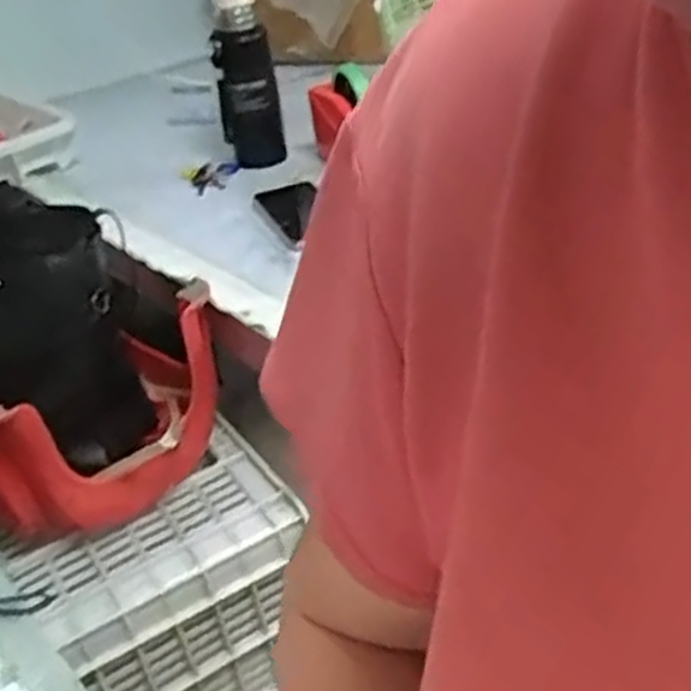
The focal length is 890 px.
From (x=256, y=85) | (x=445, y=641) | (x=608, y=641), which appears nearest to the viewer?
(x=608, y=641)

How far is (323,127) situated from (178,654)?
2.165 ft

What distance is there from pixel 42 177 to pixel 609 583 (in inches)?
47.38

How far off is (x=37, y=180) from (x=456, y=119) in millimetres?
1139

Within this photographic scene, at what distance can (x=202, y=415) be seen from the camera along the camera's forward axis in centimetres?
89.5

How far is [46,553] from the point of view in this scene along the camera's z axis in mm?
865

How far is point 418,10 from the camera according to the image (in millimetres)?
1181

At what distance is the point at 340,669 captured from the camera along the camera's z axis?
1.167 ft

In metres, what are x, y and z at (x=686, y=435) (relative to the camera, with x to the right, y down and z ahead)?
(0.066, 0.018, 0.171)

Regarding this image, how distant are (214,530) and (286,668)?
1.619 ft

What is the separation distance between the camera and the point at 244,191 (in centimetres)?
115.3

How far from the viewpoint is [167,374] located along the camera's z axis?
996 mm

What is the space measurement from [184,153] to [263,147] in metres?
0.354

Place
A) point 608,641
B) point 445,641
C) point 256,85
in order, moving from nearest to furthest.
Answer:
1. point 608,641
2. point 445,641
3. point 256,85

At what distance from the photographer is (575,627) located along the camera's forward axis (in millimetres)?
183

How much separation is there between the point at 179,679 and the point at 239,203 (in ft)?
1.852

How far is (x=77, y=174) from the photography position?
1.279 metres

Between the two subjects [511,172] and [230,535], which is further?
[230,535]

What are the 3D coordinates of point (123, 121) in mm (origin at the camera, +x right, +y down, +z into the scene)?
(-353, -356, 1424)

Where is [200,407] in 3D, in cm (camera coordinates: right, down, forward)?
(-14.3, 6.1, 88.3)

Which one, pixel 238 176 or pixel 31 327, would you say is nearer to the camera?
pixel 31 327

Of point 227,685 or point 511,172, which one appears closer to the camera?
point 511,172

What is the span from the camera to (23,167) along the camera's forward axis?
126.1 centimetres
